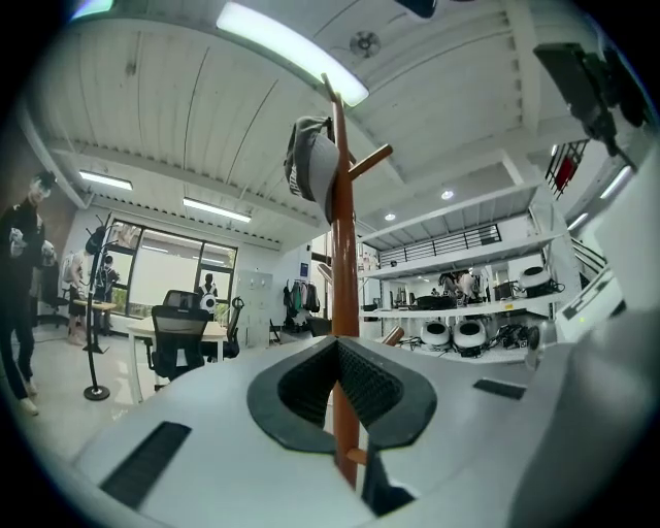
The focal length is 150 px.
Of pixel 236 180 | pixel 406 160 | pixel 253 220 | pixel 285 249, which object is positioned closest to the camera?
pixel 406 160

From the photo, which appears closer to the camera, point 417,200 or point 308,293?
point 417,200

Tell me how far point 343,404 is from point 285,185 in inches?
99.51

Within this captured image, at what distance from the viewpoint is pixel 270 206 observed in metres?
2.470

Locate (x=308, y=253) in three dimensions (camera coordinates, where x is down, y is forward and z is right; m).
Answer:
(-0.371, 5.027, -0.770)

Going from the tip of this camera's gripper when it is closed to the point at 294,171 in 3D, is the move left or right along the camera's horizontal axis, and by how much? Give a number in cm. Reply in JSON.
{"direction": "left", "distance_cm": 7.1}

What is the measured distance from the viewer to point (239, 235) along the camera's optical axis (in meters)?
3.593

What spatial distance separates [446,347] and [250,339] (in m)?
3.591

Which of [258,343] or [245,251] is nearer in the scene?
[258,343]

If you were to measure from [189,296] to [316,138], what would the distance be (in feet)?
5.024

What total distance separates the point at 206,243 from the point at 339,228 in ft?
14.541

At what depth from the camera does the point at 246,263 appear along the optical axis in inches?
144.50

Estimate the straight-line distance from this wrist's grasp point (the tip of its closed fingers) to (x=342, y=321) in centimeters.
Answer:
4.6

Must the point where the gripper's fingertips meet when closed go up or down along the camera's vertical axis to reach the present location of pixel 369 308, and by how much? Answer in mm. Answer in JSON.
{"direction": "down", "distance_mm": 418}

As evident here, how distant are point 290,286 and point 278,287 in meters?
0.359

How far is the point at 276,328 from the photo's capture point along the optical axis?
3839 millimetres

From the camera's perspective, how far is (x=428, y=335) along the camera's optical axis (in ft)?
3.875

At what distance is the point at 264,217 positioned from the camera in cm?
299.9

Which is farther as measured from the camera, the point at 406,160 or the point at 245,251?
the point at 245,251

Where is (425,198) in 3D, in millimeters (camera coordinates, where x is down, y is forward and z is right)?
(-1522, 3108, 2138)

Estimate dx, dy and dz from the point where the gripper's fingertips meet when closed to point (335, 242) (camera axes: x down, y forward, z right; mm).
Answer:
(-79, 72, -4)

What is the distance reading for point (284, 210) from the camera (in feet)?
8.669

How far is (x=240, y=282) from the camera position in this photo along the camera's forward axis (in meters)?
3.151

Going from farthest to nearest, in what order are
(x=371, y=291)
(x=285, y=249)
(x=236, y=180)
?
1. (x=371, y=291)
2. (x=285, y=249)
3. (x=236, y=180)

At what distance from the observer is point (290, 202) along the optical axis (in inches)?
101.01

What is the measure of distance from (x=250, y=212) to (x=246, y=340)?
9.051 ft

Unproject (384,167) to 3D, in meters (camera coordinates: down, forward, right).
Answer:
(-1.127, 1.583, 0.600)
